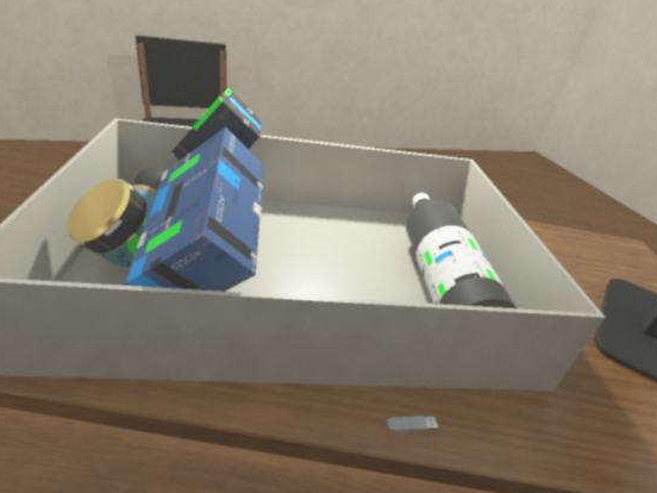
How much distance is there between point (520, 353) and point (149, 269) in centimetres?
38.3

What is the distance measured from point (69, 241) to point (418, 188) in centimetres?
55.4

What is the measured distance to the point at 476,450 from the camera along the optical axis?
0.41 meters

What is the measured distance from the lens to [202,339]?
0.40 meters

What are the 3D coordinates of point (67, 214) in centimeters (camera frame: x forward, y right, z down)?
(53.1, -32.5, -3.9)

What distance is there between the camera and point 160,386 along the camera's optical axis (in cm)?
42.5

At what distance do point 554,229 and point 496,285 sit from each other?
1.414 feet

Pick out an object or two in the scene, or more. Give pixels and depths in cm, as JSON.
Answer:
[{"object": "box", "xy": [202, 220], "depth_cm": 36.8}, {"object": "plug", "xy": [411, 424], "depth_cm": 41.6}, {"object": "bottle", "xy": [452, 257], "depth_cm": 53.9}, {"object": "can", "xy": [107, 216], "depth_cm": 45.5}]

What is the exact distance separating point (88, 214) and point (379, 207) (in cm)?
48.1

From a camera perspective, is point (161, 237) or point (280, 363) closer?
point (161, 237)

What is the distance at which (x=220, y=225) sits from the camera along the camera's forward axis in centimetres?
37.8

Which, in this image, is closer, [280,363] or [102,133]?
[280,363]

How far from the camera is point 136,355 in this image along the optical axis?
0.41m

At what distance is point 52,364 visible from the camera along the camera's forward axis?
0.41 metres

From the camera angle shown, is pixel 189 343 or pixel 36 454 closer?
pixel 189 343

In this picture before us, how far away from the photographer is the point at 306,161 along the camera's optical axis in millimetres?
726

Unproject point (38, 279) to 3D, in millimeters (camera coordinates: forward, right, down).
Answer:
(477, -324, 37)

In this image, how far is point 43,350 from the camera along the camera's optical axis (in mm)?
397
